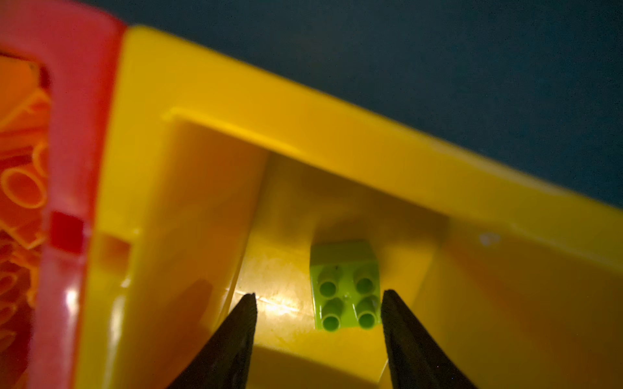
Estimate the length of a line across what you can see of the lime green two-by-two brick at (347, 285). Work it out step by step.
Real span ≈ 3.0 cm
Opposite edges: (311, 288), (379, 283)
Apparent span = sqrt((379 - 311)^2 + (288 - 283)^2) = 68 px
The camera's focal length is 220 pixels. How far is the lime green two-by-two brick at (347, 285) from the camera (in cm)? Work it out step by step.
Distance = focal length * real span / apparent span = 220 * 3.0 / 68 = 9.7 cm
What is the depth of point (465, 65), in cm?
10.4
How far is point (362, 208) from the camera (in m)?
0.114
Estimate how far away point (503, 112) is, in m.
0.107
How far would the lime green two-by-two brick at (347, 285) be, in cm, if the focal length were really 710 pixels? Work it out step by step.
Distance = focal length * real span / apparent span = 710 * 3.0 / 68 = 31.3 cm
